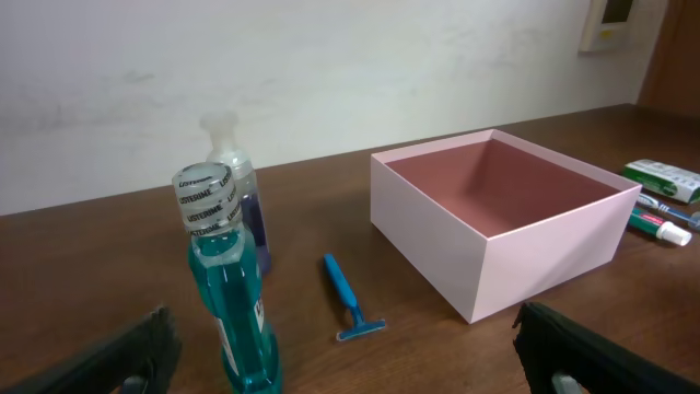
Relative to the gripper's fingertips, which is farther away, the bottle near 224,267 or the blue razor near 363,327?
blue razor
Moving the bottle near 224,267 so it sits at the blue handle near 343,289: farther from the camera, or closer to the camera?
farther
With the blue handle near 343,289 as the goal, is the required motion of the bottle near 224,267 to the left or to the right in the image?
right
